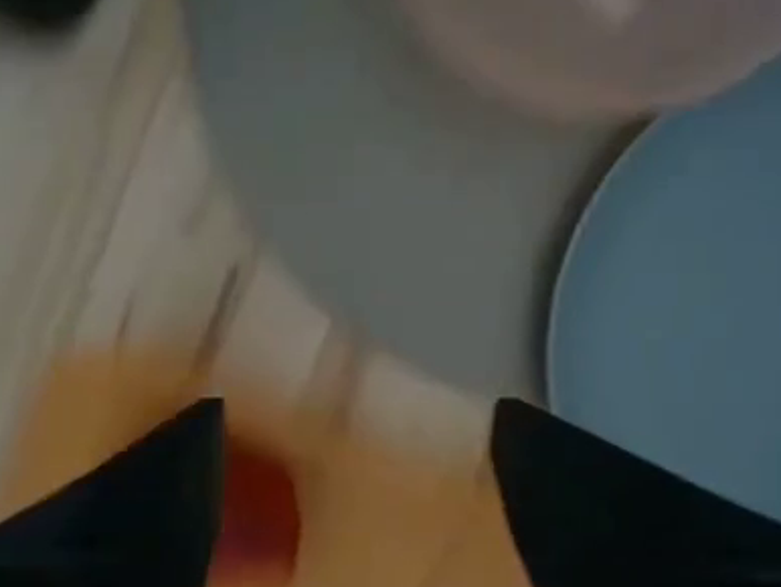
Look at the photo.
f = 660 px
the apple at (255, 513) gripper-relative location	0.033 m left, then 0.113 m down, then 0.132 m forward.
